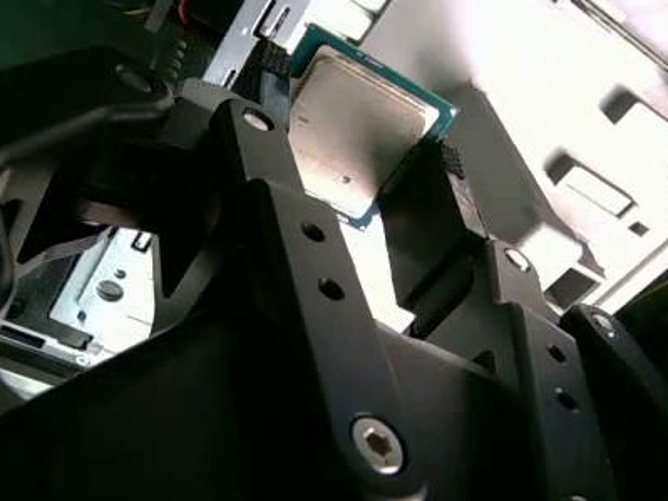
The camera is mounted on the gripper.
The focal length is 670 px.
For this image, determine the depth of the point at x=446, y=175. Use a full sentence.

In this image, the depth of the point at x=446, y=175 is roughly 14.6 cm.

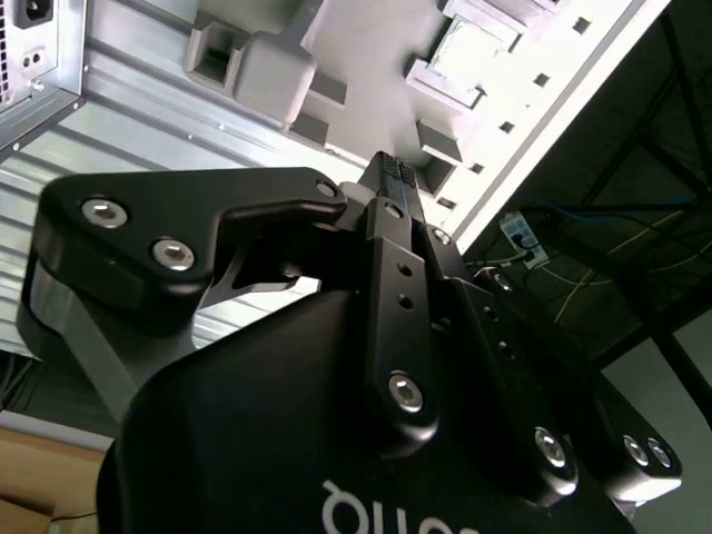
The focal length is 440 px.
For this image, determine the depth of the point at x=421, y=427. Use a full sentence.

In this image, the depth of the point at x=421, y=427 is roughly 6.6 cm.

